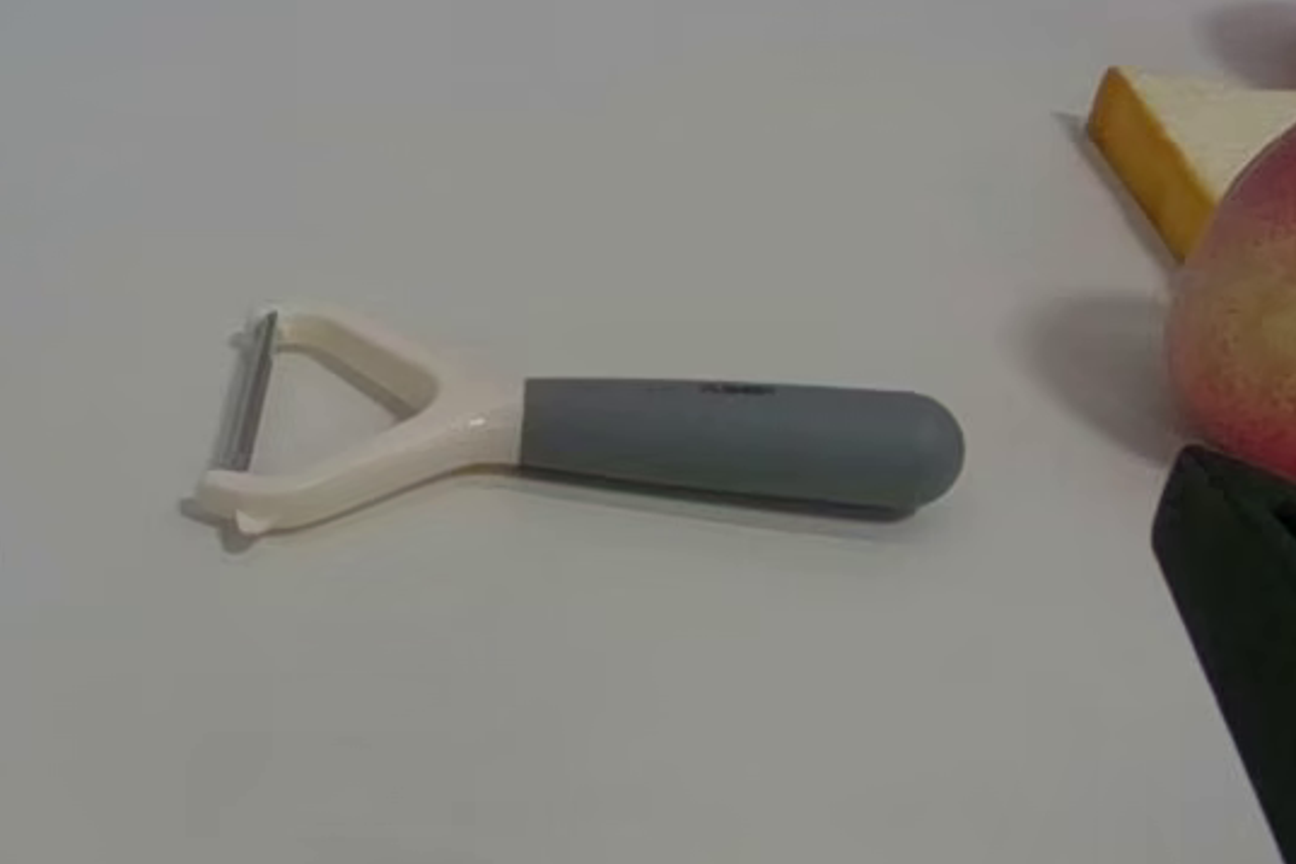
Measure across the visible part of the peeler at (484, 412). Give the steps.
Actual size ≈ 13.4 cm
Edges: (222, 422), (924, 396)
Size in pixels = √((924 - 222)² + (422 - 396)²) = 702 px
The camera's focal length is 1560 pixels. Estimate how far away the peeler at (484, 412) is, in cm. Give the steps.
Distance from the camera = focal length × actual size / size in pixels = 1560 × 13.4 / 702 = 29.8 cm
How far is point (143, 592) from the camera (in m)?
0.266
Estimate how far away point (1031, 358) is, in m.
0.353
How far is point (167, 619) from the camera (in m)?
0.262
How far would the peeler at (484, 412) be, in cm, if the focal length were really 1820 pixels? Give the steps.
Distance from the camera = focal length × actual size / size in pixels = 1820 × 13.4 / 702 = 34.7 cm
